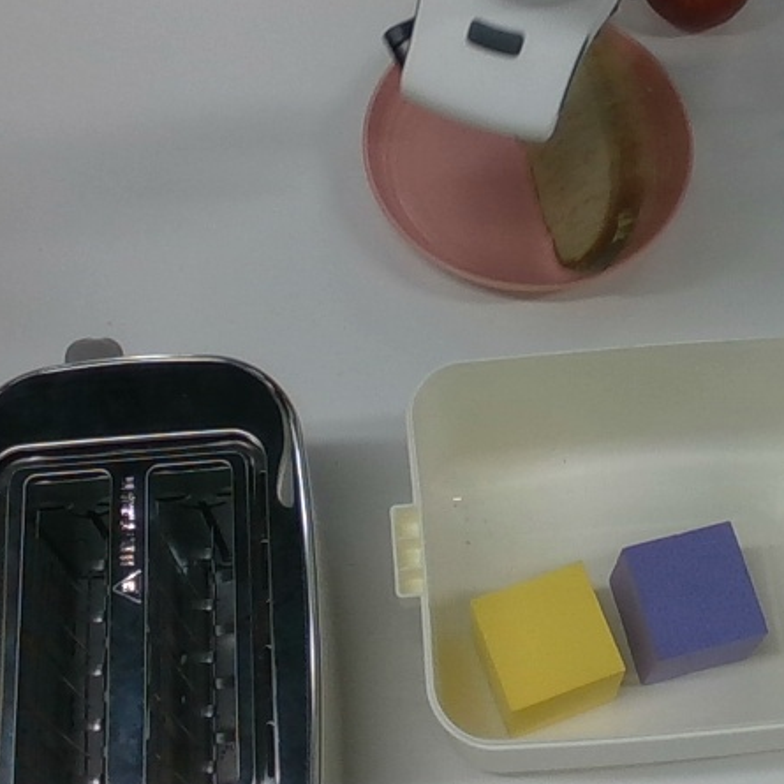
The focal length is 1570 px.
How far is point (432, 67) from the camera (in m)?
0.61
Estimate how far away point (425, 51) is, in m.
0.61
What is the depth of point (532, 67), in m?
0.61
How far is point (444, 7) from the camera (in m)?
0.60
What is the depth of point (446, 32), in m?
0.61
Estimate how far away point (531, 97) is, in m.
0.61
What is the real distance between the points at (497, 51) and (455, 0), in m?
0.03
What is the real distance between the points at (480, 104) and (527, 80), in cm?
2.1
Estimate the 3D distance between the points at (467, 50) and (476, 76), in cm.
1.1
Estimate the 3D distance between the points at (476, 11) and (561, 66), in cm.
3.9
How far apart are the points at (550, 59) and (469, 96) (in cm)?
3.4
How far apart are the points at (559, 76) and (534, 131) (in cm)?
2.3
